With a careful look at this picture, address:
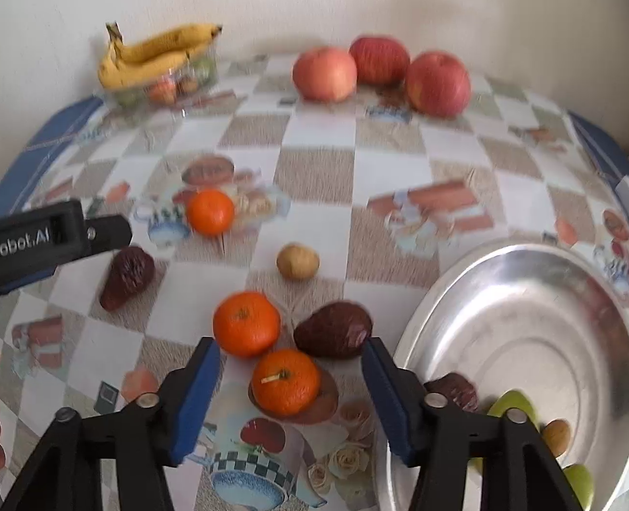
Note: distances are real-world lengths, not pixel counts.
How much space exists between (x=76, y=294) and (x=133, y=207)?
103 millimetres

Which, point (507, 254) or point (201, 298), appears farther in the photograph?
point (201, 298)

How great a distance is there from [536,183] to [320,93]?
25.0 centimetres

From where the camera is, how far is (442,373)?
162 mm

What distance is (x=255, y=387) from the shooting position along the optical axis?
144mm

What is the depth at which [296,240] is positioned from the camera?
21.9 cm

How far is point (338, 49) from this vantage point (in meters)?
0.275

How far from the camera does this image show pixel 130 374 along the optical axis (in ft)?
0.549

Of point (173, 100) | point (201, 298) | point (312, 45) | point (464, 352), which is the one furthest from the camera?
point (312, 45)

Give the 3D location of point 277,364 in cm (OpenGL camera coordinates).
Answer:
(-1.9, -5.7, -14.7)

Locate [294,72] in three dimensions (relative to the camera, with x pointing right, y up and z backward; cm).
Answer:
(-1.8, 21.1, -29.3)

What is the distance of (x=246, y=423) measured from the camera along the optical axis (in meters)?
0.154

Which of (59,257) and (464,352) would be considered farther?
(464,352)

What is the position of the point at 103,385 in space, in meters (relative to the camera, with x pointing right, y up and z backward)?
(-0.154, -0.096, -0.161)

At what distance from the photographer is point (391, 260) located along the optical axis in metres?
0.207

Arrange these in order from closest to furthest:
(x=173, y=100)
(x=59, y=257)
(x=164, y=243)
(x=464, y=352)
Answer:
(x=59, y=257), (x=464, y=352), (x=164, y=243), (x=173, y=100)

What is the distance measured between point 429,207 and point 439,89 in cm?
14.9

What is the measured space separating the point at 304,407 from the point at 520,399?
12.8 cm

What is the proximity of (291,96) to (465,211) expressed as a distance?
24.6 cm

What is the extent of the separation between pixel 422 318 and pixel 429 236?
8.5cm

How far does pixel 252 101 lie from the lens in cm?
32.7

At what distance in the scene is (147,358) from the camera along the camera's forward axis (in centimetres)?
17.5

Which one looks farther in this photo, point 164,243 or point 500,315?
point 164,243
